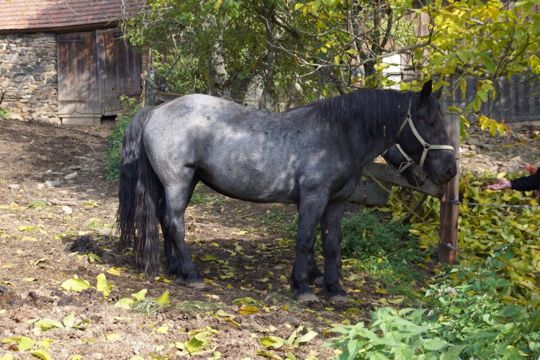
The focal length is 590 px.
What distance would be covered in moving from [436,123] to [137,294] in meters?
2.86

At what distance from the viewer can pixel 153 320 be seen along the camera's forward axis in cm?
409

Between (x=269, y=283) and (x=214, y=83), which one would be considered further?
(x=214, y=83)

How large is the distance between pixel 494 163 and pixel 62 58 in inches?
534

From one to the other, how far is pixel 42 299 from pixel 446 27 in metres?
3.94

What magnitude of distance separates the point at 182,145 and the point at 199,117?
299 mm

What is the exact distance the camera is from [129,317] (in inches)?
160

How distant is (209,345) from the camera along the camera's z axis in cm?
369

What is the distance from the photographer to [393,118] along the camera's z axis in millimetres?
5105

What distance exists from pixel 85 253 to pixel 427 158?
333 cm

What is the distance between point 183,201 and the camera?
5.41 metres

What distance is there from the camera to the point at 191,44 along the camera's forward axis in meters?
11.3

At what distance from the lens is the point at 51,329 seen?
12.1 ft

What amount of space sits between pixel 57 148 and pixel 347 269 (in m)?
8.67

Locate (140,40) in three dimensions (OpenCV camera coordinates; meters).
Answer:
(-2.69, -2.90, 12.32)

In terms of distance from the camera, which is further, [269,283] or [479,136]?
[479,136]

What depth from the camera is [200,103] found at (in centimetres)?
544

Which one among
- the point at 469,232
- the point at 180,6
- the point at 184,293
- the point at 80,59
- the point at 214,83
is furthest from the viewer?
the point at 80,59

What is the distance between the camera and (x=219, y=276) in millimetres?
5773

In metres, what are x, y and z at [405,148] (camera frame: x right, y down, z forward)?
(1.19, -0.28, 5.20)

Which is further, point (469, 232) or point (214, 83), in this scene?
point (214, 83)

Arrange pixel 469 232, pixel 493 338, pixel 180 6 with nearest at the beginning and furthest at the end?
1. pixel 493 338
2. pixel 469 232
3. pixel 180 6

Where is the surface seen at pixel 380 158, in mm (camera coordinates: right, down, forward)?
(1703, -338, 9117)
